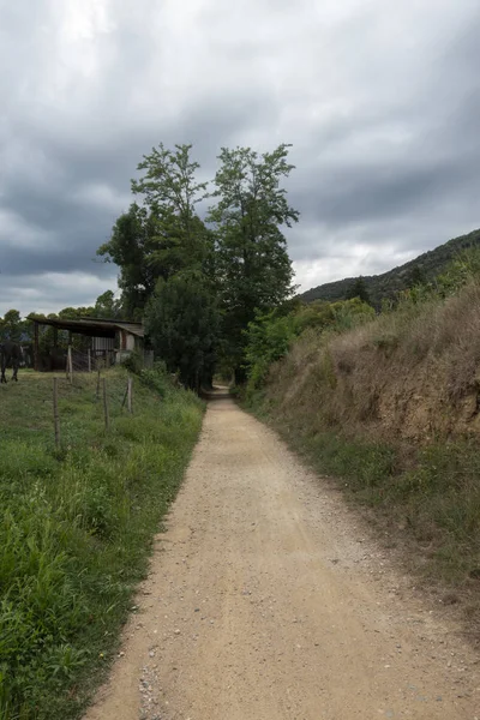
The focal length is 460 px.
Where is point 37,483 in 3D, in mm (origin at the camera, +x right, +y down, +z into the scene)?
(-2547, 1549, 5746)

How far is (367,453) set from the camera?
328 inches

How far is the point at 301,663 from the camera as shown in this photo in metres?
3.29

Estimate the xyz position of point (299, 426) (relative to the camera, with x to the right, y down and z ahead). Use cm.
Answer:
(183, 206, 1408)

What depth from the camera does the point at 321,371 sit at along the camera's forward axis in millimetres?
14617

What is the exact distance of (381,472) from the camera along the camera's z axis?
7.35 meters

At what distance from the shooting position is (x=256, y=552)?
5.44 meters

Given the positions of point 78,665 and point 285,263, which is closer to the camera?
point 78,665

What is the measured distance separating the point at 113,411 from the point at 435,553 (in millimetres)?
10247

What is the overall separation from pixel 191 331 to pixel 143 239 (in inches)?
651

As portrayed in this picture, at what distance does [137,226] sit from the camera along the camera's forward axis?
43031 millimetres

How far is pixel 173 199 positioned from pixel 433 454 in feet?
129

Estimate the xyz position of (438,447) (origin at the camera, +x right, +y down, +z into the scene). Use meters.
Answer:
(2.86, 1.25, 6.56)

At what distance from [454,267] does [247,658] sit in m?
8.65

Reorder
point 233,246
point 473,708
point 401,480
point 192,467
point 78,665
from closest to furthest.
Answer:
1. point 473,708
2. point 78,665
3. point 401,480
4. point 192,467
5. point 233,246

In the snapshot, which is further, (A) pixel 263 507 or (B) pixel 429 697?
(A) pixel 263 507

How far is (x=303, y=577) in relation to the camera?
4707mm

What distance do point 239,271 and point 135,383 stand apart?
20.4 metres

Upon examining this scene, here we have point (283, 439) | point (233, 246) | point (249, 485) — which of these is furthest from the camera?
point (233, 246)

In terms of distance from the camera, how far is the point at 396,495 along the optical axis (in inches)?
255

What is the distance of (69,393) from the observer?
14984mm

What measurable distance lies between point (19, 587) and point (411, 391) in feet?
22.0

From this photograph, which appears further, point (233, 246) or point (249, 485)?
point (233, 246)
